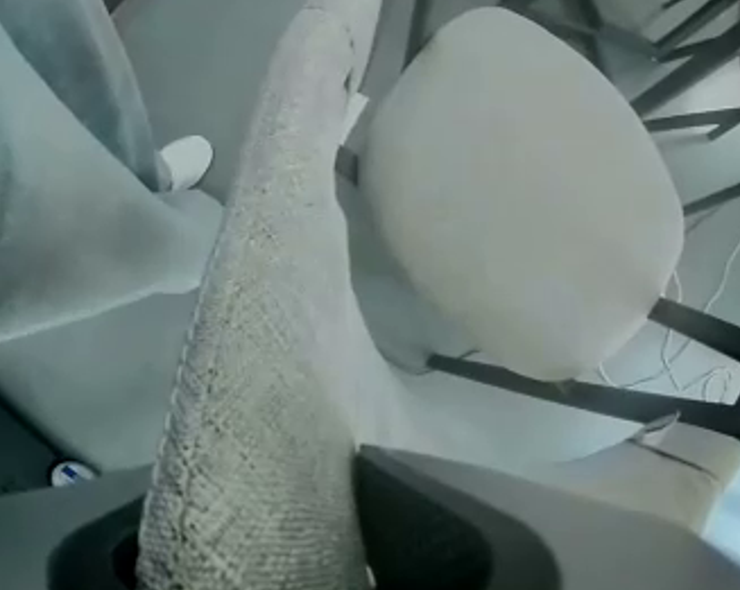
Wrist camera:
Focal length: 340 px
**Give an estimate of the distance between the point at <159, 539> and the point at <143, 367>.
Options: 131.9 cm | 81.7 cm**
81.7 cm

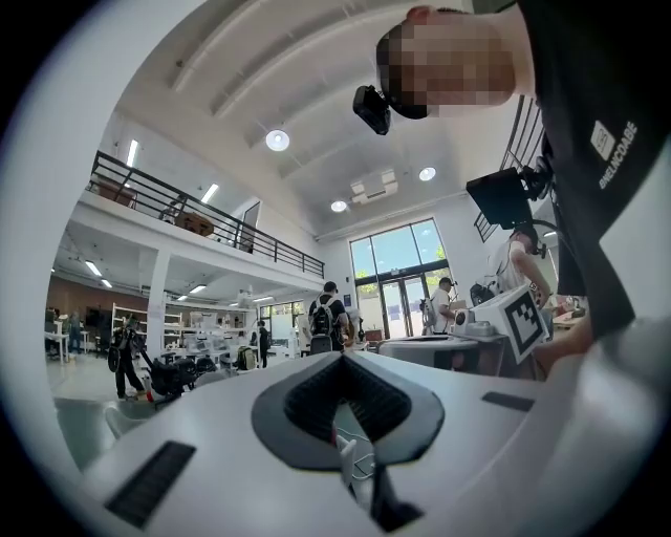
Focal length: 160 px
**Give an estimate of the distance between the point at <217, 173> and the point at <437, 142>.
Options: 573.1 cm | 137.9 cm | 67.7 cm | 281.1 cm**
573.1 cm

